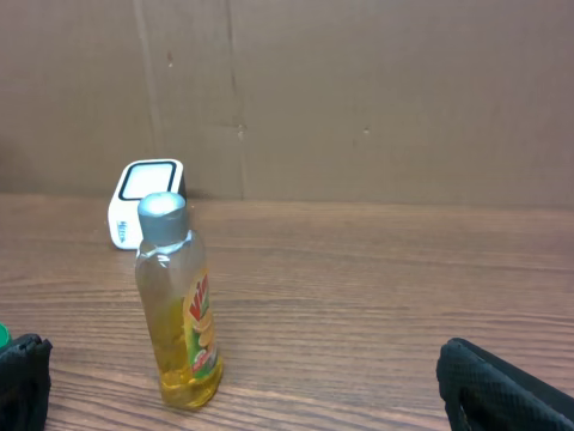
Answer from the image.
Find which of pixel (95, 279) and pixel (333, 114) lies farther from the camera. Pixel (333, 114) is the more distant one.
How far from the camera would you say pixel (175, 103) is? (Unit: millimetres) It's roughly 603 mm from the lens.
Which is further off, pixel (37, 103) or pixel (377, 323)? It's pixel (37, 103).
Looking at this photo, is pixel (217, 237) farther from the camera than pixel (542, 345)? (Y/N) Y.
